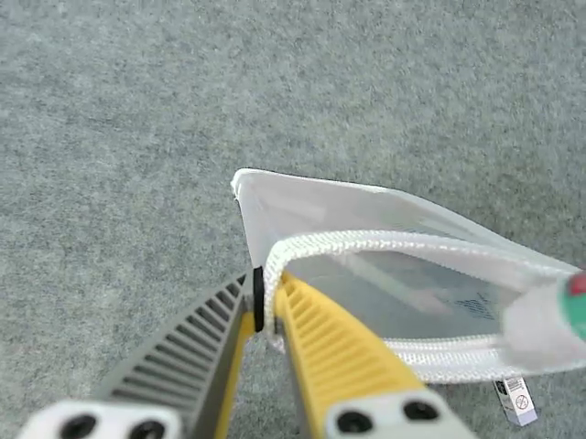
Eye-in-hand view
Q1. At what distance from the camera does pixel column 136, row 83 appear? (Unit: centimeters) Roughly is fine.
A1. 31 centimeters.

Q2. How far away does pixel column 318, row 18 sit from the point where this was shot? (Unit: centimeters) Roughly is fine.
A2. 35 centimeters.

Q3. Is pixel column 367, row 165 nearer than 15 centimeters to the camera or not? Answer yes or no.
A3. No.

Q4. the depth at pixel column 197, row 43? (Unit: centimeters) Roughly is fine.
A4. 33 centimeters.

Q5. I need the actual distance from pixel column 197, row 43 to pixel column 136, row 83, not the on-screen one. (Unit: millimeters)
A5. 57 millimeters.

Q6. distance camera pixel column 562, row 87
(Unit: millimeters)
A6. 382 millimeters.

